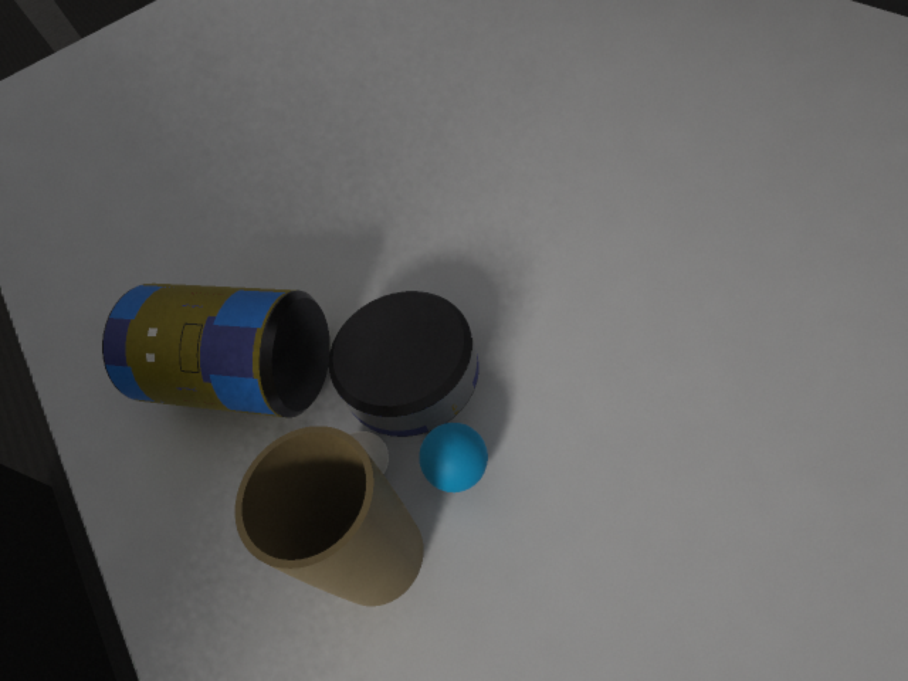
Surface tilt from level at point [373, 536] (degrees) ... 89
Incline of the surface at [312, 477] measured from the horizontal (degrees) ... 89
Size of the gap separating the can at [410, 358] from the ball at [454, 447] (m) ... 0.009
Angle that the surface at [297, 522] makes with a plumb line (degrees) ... 2
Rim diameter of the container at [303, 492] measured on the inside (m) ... 0.050
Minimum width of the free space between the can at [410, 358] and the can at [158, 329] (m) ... 0.012
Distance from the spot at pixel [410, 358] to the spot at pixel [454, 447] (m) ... 0.061
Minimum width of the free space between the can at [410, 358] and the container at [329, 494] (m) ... 0.038
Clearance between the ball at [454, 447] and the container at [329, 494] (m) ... 0.018
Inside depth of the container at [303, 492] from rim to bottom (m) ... 0.094
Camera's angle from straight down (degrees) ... 35
